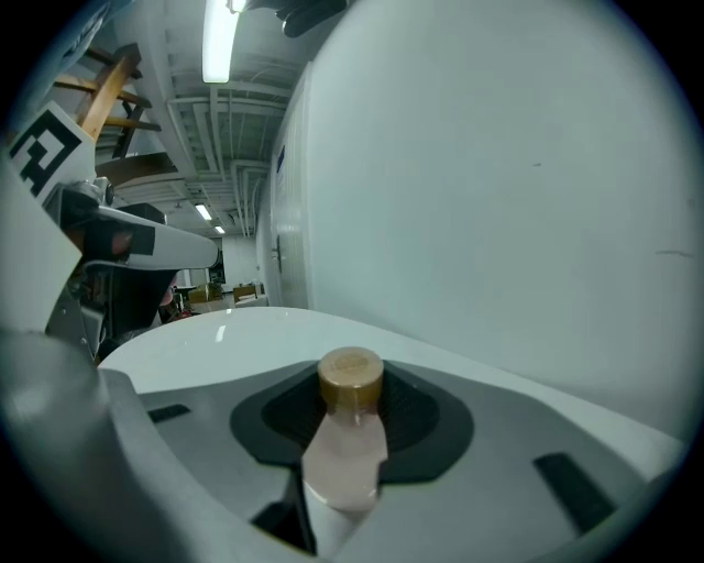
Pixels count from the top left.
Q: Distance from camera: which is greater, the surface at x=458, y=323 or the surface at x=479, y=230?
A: surface at x=458, y=323
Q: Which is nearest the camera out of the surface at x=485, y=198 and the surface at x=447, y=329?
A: surface at x=485, y=198
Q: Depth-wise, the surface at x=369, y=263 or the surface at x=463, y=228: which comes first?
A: surface at x=463, y=228
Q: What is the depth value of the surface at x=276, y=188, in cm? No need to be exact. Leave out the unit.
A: 116
